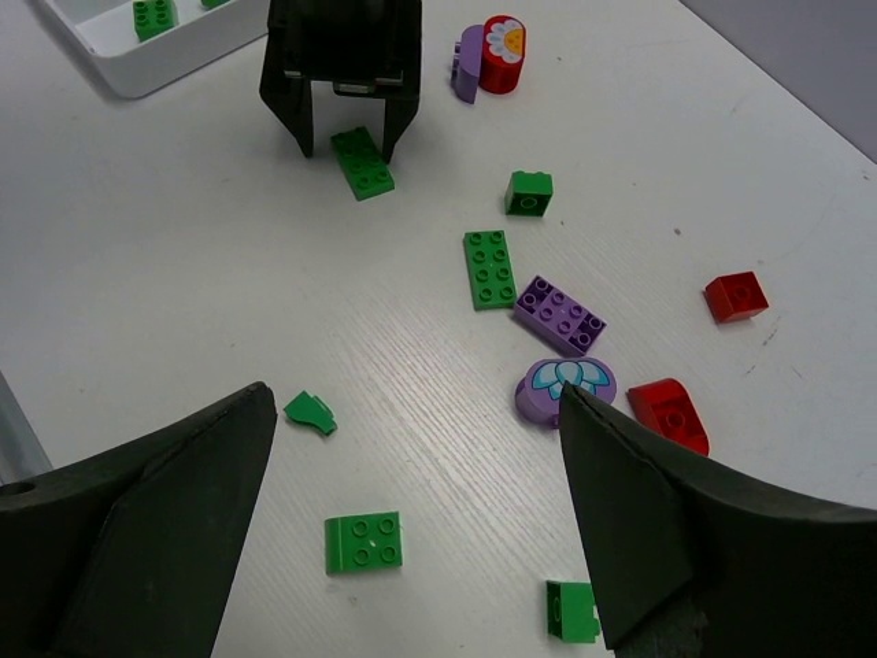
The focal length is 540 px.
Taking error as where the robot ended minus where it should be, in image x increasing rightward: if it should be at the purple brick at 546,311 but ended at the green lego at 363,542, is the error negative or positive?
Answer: Negative.
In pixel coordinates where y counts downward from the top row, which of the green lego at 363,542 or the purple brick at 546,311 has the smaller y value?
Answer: The purple brick.
